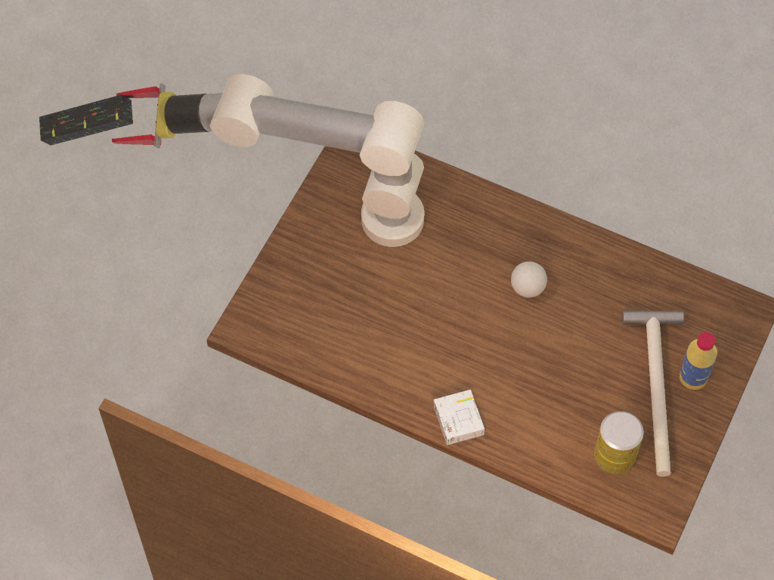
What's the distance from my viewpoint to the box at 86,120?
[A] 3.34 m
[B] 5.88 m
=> A
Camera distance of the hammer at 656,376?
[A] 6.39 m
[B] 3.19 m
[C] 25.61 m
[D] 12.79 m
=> B
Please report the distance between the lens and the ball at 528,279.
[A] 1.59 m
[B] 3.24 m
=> B
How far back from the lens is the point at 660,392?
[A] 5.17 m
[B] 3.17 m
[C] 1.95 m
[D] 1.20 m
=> B
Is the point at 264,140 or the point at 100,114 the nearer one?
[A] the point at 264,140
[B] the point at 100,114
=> B
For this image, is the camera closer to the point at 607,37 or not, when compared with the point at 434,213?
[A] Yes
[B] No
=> B
